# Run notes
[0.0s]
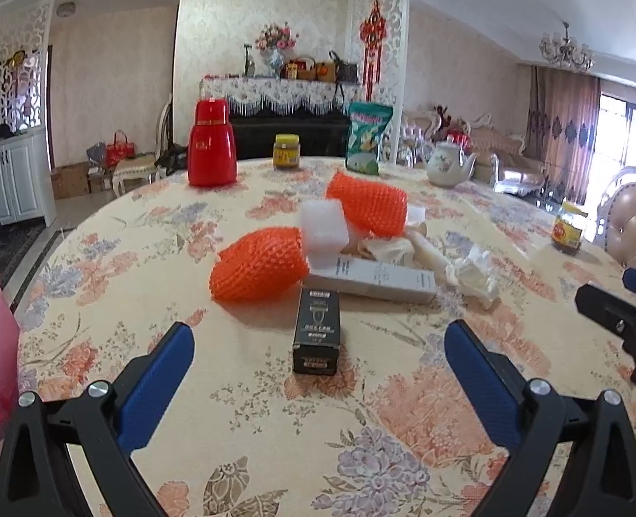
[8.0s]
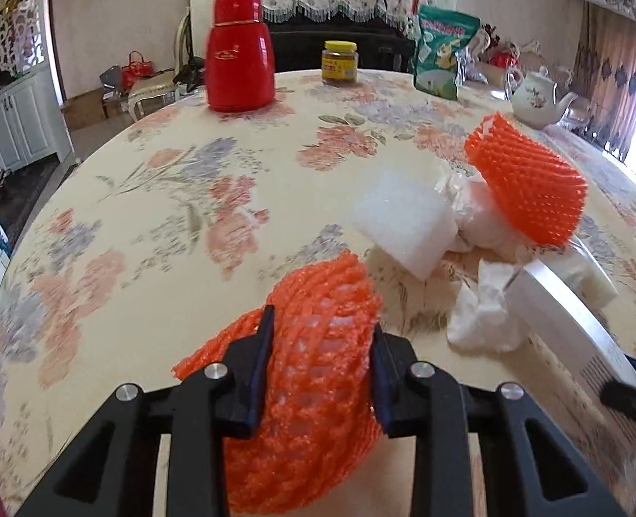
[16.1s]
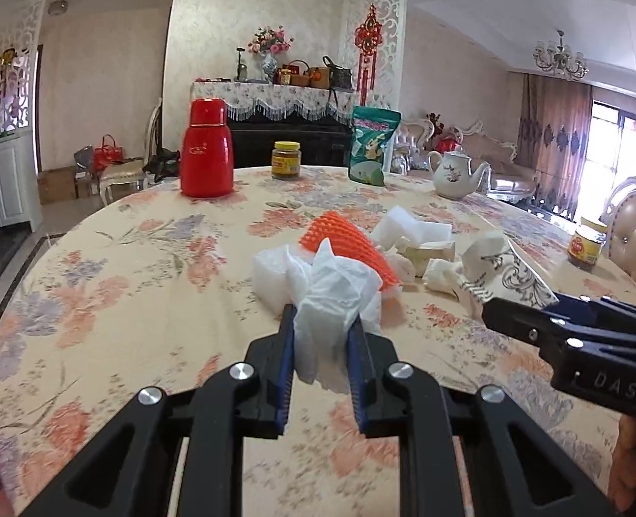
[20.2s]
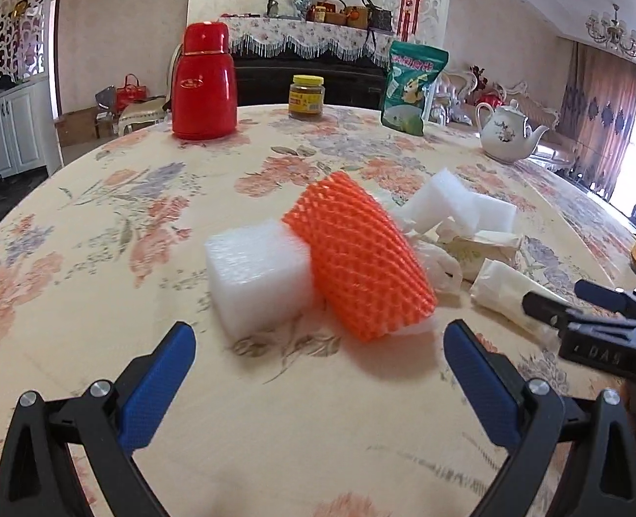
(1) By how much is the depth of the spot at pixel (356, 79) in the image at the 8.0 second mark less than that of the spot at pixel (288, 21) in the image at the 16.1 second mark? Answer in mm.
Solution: 1647 mm
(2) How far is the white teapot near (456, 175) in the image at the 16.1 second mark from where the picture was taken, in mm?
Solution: Around 818 mm
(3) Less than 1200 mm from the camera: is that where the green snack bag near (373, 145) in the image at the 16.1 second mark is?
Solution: Yep
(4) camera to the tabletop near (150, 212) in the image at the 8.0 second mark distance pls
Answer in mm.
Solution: Around 283 mm
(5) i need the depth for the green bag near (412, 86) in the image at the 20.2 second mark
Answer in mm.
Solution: Around 625 mm
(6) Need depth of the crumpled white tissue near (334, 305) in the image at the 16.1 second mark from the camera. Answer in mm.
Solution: Around 111 mm
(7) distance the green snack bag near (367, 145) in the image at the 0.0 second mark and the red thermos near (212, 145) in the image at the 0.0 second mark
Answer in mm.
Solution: Around 483 mm
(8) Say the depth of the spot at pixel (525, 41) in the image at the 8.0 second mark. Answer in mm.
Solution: Around 2681 mm
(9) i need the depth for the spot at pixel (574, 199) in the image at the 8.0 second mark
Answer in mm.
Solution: Around 172 mm
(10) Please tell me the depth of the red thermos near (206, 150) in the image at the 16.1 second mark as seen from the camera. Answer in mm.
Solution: Around 623 mm
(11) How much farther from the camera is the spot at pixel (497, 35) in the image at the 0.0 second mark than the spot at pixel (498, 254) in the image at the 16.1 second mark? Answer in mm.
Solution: 2910 mm
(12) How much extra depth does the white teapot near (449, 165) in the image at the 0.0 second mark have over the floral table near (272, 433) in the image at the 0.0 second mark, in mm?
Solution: Around 657 mm
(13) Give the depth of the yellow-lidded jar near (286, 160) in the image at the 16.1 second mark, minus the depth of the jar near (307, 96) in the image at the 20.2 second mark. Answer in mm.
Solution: 199 mm
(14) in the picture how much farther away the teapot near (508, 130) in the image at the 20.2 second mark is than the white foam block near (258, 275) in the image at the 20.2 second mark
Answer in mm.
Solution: Around 404 mm
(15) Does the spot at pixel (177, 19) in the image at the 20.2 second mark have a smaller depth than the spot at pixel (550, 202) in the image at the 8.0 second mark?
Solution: Nope
